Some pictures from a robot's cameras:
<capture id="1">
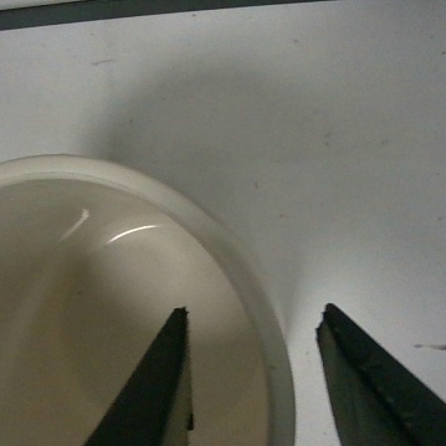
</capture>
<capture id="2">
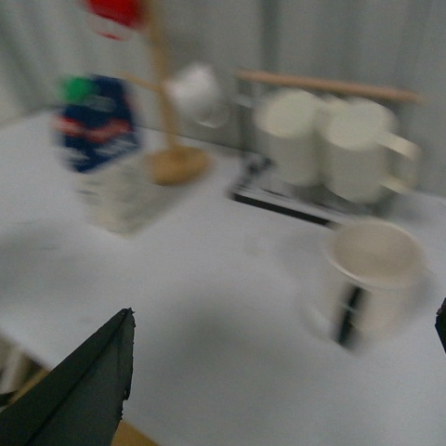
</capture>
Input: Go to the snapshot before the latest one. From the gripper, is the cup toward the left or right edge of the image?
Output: Left
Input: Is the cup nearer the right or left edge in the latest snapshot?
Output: Right
